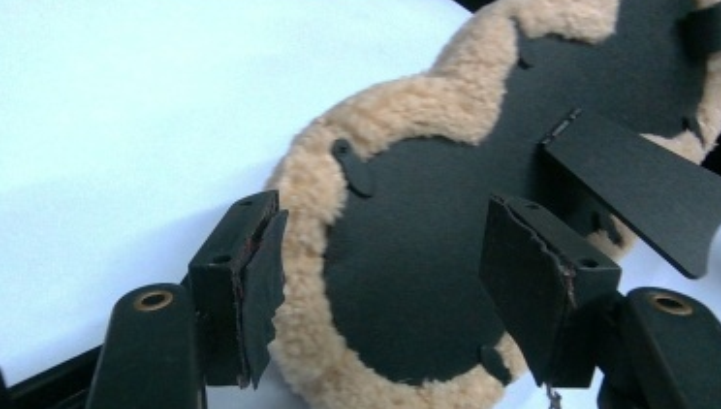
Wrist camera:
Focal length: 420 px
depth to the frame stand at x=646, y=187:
16.0 cm
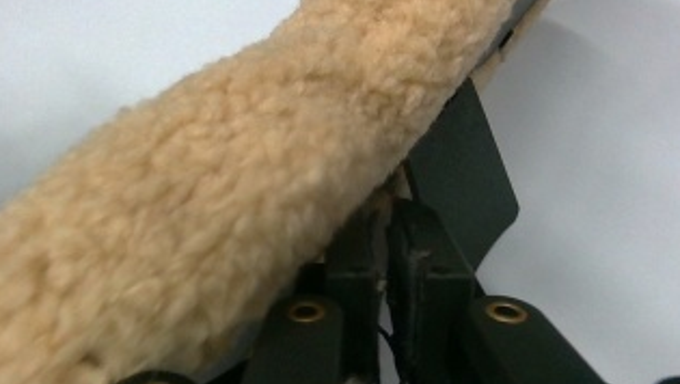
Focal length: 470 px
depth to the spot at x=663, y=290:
16.4 cm
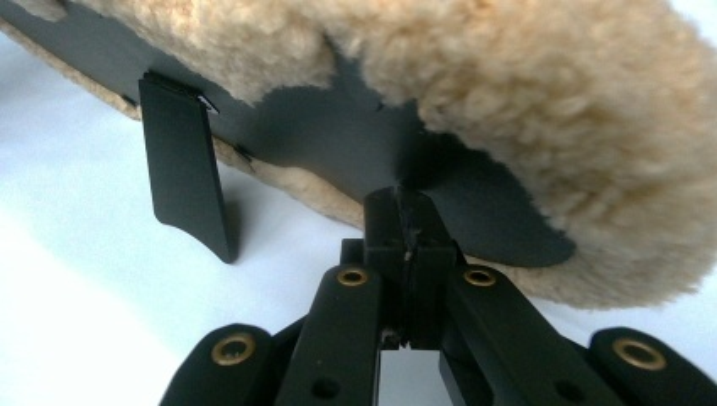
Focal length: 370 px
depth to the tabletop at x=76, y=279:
16.1 cm
